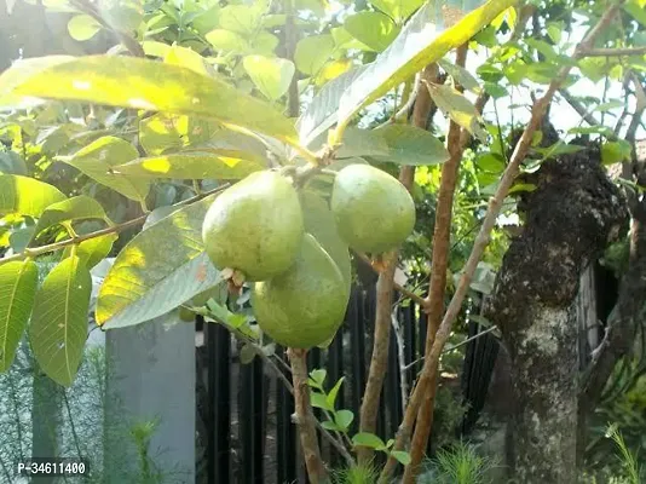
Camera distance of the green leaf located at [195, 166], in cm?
92.9 centimeters.
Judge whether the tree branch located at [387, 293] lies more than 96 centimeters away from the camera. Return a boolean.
True
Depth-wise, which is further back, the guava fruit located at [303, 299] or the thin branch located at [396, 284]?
The more distant is the thin branch.
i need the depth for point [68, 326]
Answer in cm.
About 108.4 centimeters.
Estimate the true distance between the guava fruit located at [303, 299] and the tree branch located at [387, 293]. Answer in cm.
That's roughly 69.1 centimeters.
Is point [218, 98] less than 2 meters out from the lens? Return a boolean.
True
